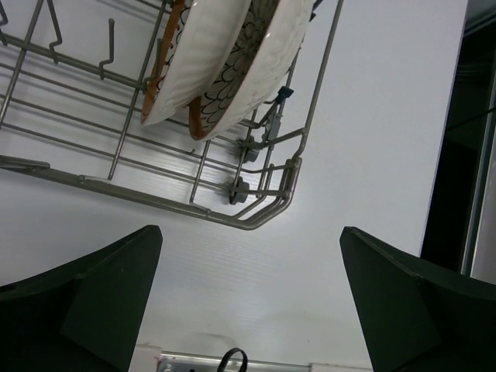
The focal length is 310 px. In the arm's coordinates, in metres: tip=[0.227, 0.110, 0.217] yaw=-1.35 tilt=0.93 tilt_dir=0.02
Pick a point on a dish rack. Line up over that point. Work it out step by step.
Dish rack: at (152, 166)
Where the gripper would land: (217, 223)
Offset right in the image ≈ -0.054 m
Offset up in the image ≈ 0.057 m
Image right, in the arm's axes = (cos(yaw), sin(yaw)) = (cos(-1.35), sin(-1.35)) = (0.219, -0.976)
Image up, in the arm's axes = (-sin(yaw), cos(yaw)) = (0.976, 0.219)
Move = offset right × image right + offset up × image up = -0.054 × (0.219, -0.976) + 0.057 × (0.976, 0.219) = (0.044, 0.065) m
Goal = tip + move = (0.227, 0.110) + (0.044, 0.065) = (0.271, 0.175) m
Distance to move = √(0.044² + 0.065²) = 0.078 m
Lined up before moving (within 0.02 m)? 0.078 ≥ 0.02, so no
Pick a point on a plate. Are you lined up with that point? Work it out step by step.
Plate: at (209, 25)
Where the gripper would land: (217, 223)
Offset right in the image ≈ -0.016 m
Offset up in the image ≈ 0.117 m
Image right, in the arm's axes = (cos(yaw), sin(yaw)) = (cos(-1.35), sin(-1.35)) = (0.219, -0.976)
Image up, in the arm's axes = (-sin(yaw), cos(yaw)) = (0.976, 0.219)
Move = offset right × image right + offset up × image up = -0.016 × (0.219, -0.976) + 0.117 × (0.976, 0.219) = (0.111, 0.041) m
Goal = tip + move = (0.227, 0.110) + (0.111, 0.041) = (0.338, 0.151) m
Distance to move = √(0.111² + 0.041²) = 0.118 m
Lined up (within 0.02 m)? 0.118 ≥ 0.02, so no
